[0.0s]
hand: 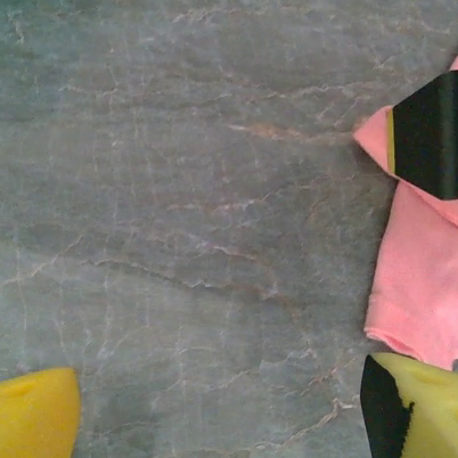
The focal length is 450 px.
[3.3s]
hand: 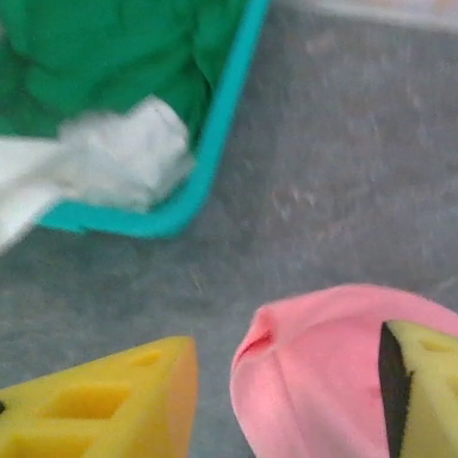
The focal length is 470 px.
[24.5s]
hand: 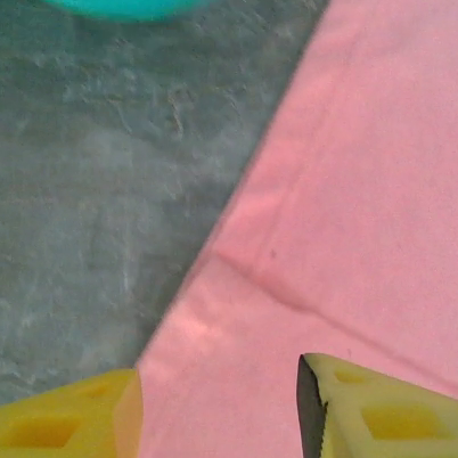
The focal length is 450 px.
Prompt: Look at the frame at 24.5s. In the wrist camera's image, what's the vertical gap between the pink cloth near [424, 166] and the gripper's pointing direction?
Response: Up 0.008 m.

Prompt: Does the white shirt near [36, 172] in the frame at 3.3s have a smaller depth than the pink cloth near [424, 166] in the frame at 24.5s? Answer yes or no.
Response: No.

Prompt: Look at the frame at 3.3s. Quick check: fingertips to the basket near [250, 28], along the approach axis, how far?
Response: About 0.270 m.

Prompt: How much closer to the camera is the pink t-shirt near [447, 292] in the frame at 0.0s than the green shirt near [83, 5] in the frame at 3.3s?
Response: 0.115 m.

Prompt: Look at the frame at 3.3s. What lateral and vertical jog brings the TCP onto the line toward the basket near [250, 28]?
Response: Left 0.026 m; up 0.020 m.

